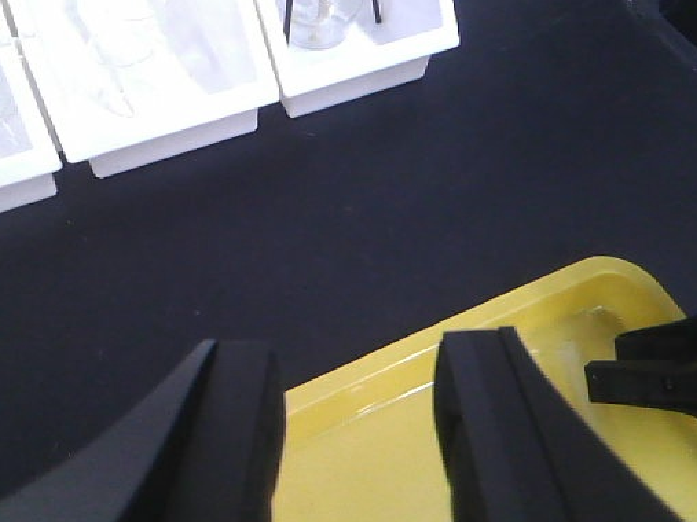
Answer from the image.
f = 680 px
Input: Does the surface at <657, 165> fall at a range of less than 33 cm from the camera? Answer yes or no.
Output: No
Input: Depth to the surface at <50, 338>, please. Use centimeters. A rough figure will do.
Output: 45 cm
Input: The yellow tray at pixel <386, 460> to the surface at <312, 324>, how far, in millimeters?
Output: 101 mm
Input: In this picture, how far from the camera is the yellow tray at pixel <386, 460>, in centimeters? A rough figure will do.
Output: 42 cm
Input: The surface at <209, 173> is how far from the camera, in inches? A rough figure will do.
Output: 21 in
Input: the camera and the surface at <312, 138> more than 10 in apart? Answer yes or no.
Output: Yes
